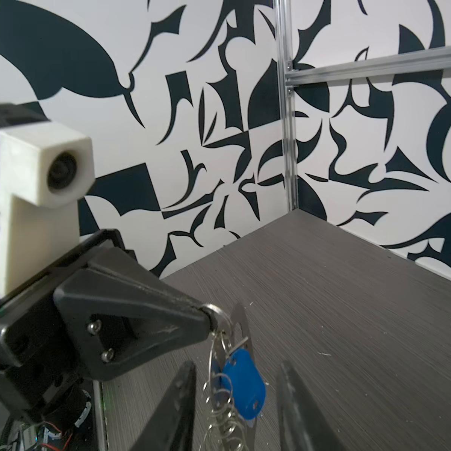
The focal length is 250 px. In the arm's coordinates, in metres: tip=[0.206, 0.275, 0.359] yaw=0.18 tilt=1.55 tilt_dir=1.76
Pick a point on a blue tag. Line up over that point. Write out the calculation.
Blue tag: pixel (244, 385)
Going straight down, the gripper lands: below the picture
Error right in the picture ≈ -0.003 m
Error up in the picture ≈ 0.025 m
Picture right, in the arm's axes = (cos(yaw), sin(yaw)) = (cos(0.18), sin(0.18)) = (0.984, 0.179)
Picture up, in the arm's axes = (-sin(yaw), cos(yaw)) = (-0.179, 0.984)
Move = error right × picture right + error up × picture up = -0.003 × (0.984, 0.179) + 0.025 × (-0.179, 0.984) = (-0.007, 0.024) m
Target = tip + move = (0.206, 0.275) + (-0.007, 0.024) = (0.199, 0.299) m
Length of the move = √((-0.007)² + 0.024²) = 0.025 m
Lined up already (within 0.02 m)? 0.025 ≥ 0.02, so no
